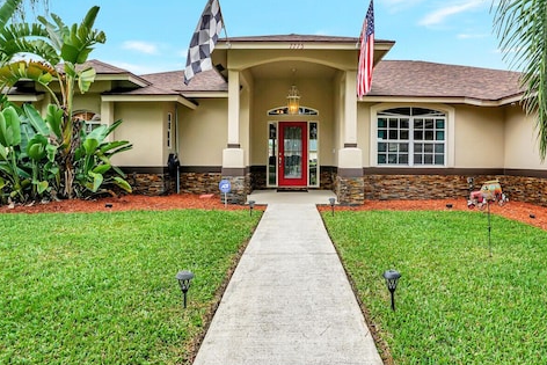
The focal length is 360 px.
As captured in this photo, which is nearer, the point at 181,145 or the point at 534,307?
the point at 534,307

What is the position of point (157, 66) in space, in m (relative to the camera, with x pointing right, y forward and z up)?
(-13.33, 41.41, 13.47)

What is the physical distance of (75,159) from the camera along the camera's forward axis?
9.70 m

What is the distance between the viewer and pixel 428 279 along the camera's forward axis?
13.8 feet

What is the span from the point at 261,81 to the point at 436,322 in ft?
35.2

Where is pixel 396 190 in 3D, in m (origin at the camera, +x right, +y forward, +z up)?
(3.94, 11.06, -0.24)

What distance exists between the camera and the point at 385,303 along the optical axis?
3.66 meters

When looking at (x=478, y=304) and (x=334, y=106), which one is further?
(x=334, y=106)

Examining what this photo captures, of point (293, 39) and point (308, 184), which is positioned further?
point (308, 184)

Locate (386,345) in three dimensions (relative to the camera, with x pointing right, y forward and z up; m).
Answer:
(0.94, 2.94, -1.33)

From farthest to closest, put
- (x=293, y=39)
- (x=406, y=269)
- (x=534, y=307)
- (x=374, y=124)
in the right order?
(x=374, y=124) > (x=293, y=39) > (x=406, y=269) > (x=534, y=307)

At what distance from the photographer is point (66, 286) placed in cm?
421

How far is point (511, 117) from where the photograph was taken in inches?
418

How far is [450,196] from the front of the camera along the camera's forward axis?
36.4ft

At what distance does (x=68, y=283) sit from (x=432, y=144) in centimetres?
1043

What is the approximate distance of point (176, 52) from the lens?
23407mm

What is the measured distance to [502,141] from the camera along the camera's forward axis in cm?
1107

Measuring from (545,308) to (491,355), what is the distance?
120cm

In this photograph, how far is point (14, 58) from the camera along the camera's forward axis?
10000 mm

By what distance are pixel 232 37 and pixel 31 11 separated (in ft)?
18.6

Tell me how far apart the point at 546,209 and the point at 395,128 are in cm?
464

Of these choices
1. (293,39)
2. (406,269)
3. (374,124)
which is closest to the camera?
(406,269)

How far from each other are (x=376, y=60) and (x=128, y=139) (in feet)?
26.1
